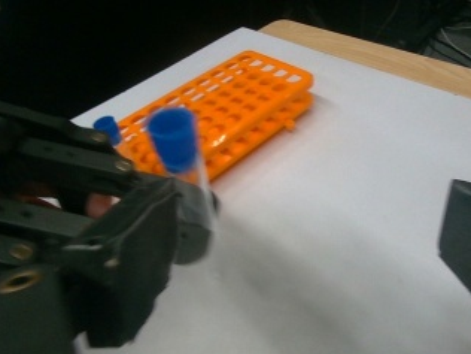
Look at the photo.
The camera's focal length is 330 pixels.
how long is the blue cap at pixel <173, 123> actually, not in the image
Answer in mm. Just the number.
21
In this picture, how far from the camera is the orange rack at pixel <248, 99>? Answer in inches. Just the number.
14.0
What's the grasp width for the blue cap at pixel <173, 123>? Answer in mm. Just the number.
13
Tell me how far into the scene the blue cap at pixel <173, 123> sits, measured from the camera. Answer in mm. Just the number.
107
